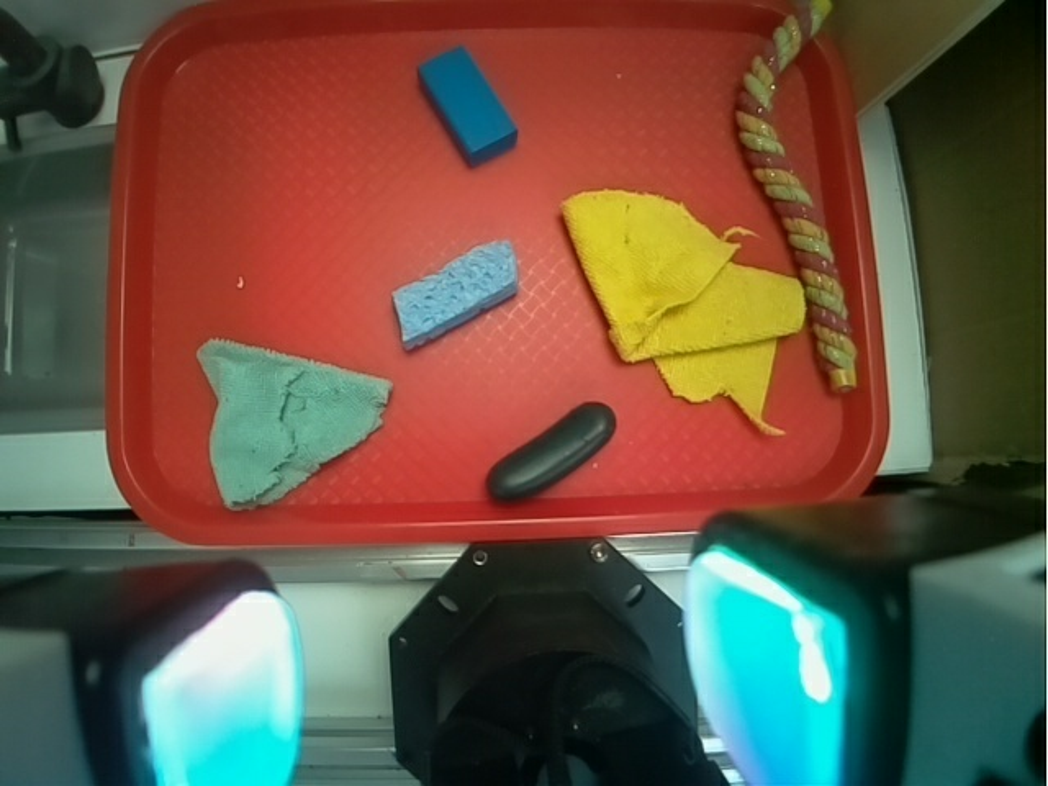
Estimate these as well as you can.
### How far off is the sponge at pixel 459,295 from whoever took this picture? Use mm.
267 millimeters

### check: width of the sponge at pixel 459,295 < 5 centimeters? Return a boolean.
true

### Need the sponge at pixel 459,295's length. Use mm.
65 millimeters

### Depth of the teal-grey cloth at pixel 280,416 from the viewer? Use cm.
27.2 centimeters

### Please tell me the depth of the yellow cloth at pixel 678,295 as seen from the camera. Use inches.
10.7 inches

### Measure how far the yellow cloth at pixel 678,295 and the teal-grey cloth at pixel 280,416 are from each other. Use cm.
21.0 centimeters

